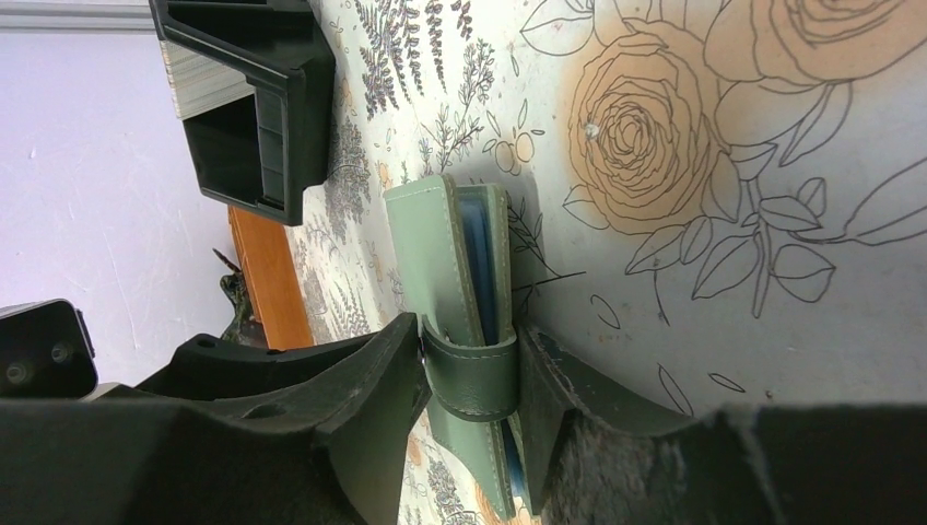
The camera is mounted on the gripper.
(1) What is the forward (approach-axis) distance from the jaw tips to the card holder at (437, 252)? No need to be exact.
Solution: around 17 mm
(2) The closing strap at (470, 383) closer than 40 mm to the fingertips?
Solution: yes
